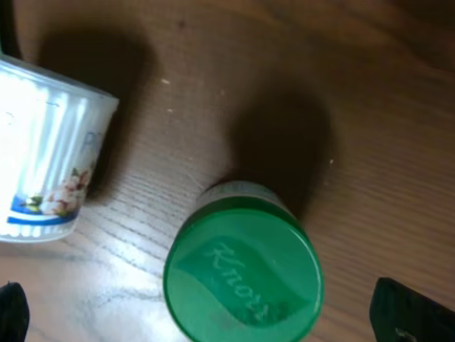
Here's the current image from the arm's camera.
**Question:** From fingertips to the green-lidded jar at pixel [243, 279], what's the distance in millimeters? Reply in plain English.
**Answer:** I estimate 45 millimeters.

